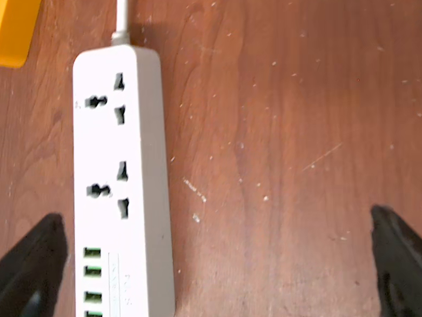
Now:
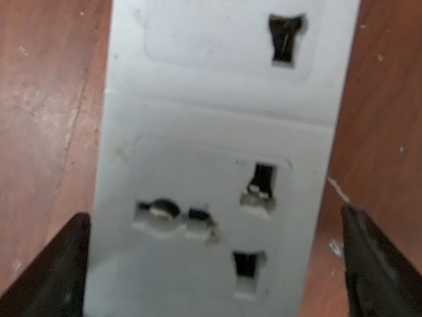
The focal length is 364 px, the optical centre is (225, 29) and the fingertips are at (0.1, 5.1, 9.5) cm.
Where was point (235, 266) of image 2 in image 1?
[119, 207]
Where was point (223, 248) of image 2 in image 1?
[114, 198]
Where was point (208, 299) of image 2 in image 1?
[113, 224]
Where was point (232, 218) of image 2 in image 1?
[115, 186]
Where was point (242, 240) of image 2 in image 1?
[120, 194]
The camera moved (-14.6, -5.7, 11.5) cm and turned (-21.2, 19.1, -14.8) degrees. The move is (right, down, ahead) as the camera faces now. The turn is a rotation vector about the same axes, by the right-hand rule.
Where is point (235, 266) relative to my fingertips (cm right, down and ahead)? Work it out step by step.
Same point in image 1: (119, 207)
Lens distortion: small
Without the rotation = (119, 207) rotated by (21.2, -19.1, 14.8) degrees = (-45, 27)
Parallax in x = -45 - 235 = -280 px
Pixels from centre = -45 - 225 = -270 px
Depth = (focal length · move right - pixels from centre · move ahead) / parallax = (364 · (-14.6) - (-270) · 11.5) / (-280) = (-5314.4 - (-3105)) / (-280) = -2209.4 / (-280) = 7.9 cm
Right of the camera ≈ 0.2 cm
Down from the camera ≈ 4.8 cm
From the fingertips = (right, down, depth) - fingertips = (0.2, 4.8, 7.9) - (0.1, 5.1, 9.5) = (0.1, -0.3, -1.6) cm
If I closed now, would that point be between the fingertips? yes
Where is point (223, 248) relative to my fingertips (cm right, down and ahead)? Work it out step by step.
Same point in image 1: (114, 198)
Lens distortion: small
Without the rotation = (114, 198) rotated by (21.2, -19.1, 14.8) degrees = (-50, 17)
Parallax in x = -50 - 223 = -273 px
Pixels from centre = -50 - 225 = -275 px
Depth = (focal length · move right - pixels from centre · move ahead) / parallax = (364 · (-14.6) - (-275) · 11.5) / (-273) = (-5314.4 - (-3162.5)) / (-273) = -2151.9 / (-273) = 7.9 cm
Right of the camera ≈ 0.0 cm
Down from the camera ≈ 4.4 cm
From the fingertips = (right, down, depth) - fingertips = (0.0, 4.4, 7.9) - (0.1, 5.1, 9.5) = (-0.1, -0.7, -1.6) cm
If I closed now, would that point be between the fingertips? maybe
